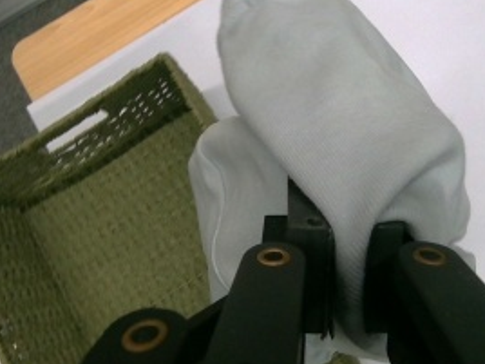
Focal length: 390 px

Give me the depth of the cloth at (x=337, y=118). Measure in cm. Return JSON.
{"result_cm": 9}

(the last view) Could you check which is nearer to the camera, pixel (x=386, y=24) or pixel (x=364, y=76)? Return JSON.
{"result": "pixel (x=364, y=76)"}

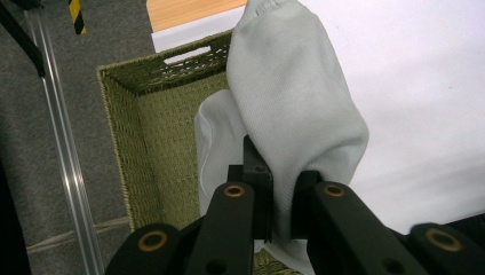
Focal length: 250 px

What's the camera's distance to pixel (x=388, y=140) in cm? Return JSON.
{"result_cm": 45}

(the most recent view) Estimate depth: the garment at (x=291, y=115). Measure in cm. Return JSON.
{"result_cm": 9}

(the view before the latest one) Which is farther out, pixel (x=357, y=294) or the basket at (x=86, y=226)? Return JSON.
{"result": "basket at (x=86, y=226)"}

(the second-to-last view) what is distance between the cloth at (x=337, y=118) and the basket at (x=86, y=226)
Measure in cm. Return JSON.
{"result_cm": 44}

